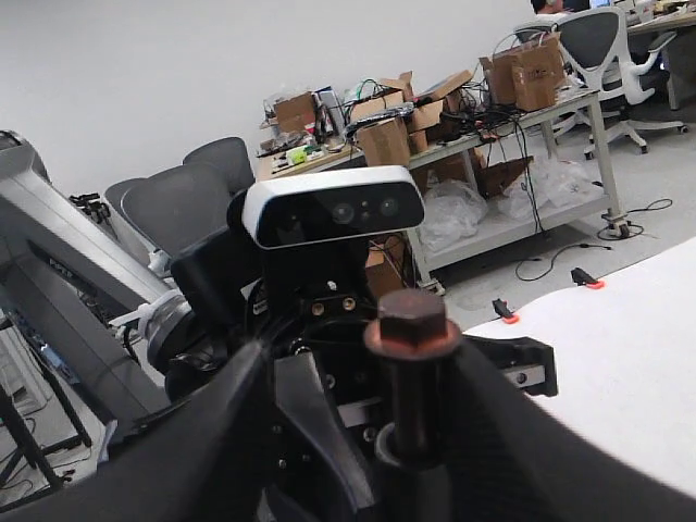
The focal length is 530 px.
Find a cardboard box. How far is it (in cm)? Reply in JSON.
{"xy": [371, 103], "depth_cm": 254.4}
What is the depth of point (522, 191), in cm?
245.2
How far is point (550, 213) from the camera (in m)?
2.392
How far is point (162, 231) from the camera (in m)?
2.179
